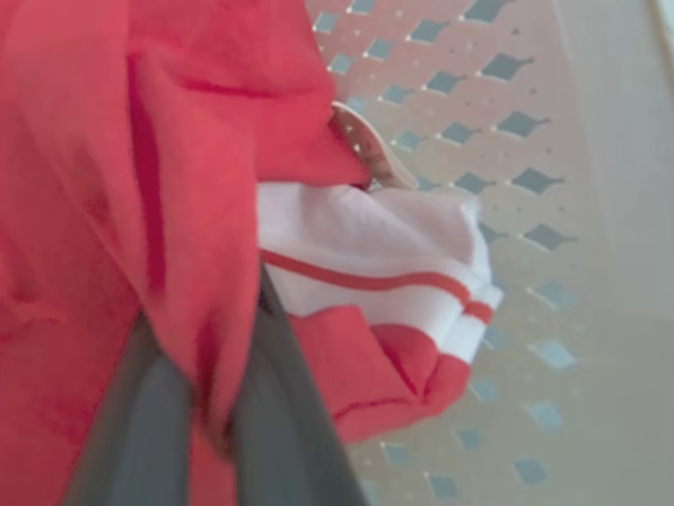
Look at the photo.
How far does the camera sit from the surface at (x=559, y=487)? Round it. 12 centimetres.
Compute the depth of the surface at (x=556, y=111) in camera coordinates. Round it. 11 centimetres.
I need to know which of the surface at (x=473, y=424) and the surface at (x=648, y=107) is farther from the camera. The surface at (x=473, y=424).
